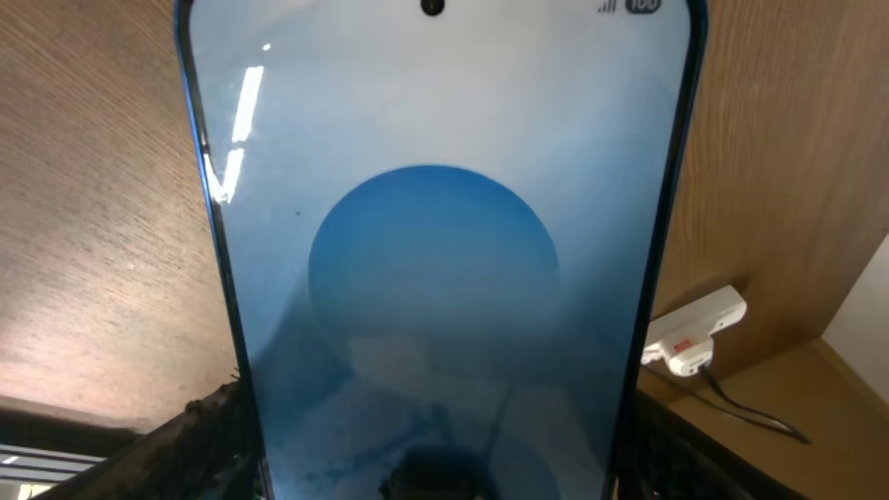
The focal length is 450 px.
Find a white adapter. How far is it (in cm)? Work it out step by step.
Position in the image: (681, 331)
Opposite edges: (681, 307), (707, 362)
Span in pixels = √((707 - 681)² + (362 - 307)²) = 61 px
Physical span ≈ 6.3 cm
Distance from the camera = focal length × physical span / span in pixels = 450 × 6.3 / 61 = 46.5 cm
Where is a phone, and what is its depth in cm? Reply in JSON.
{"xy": [439, 139], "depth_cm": 6.6}
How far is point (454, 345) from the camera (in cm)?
8.1
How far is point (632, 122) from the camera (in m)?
0.06
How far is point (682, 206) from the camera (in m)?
0.36
